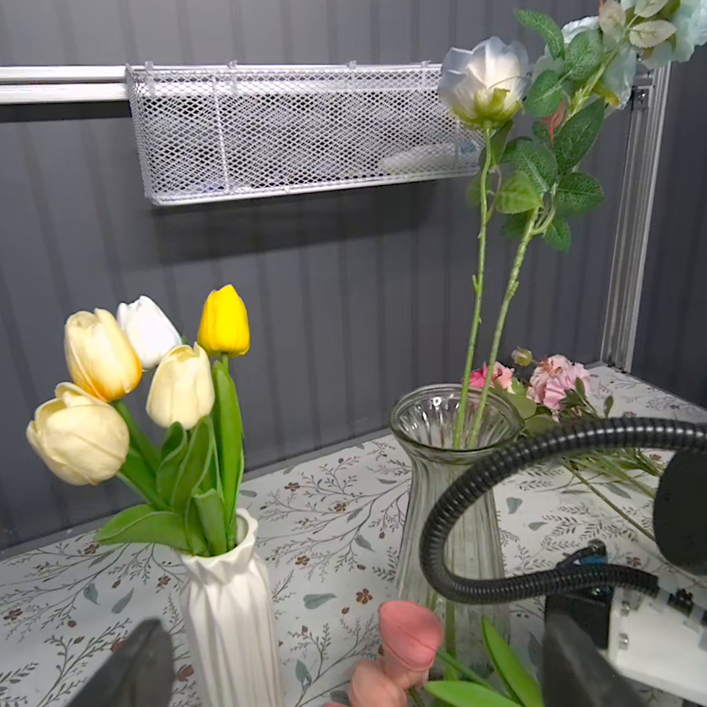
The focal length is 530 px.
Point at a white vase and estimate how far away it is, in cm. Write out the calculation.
Location: (231, 616)
Endpoints: (192, 649), (276, 636)
Apparent size = sqrt((276 - 192)^2 + (649 - 636)^2) = 85 px
Actual size ≈ 5.5 cm
Distance = focal length * actual size / apparent size = 530 * 5.5 / 85 = 34.3 cm
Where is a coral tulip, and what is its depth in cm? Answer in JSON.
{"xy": [379, 703], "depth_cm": 36.6}
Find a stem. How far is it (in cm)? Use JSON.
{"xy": [485, 130], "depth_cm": 45.6}
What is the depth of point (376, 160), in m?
0.594
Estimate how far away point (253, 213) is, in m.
0.640
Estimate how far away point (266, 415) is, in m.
0.733
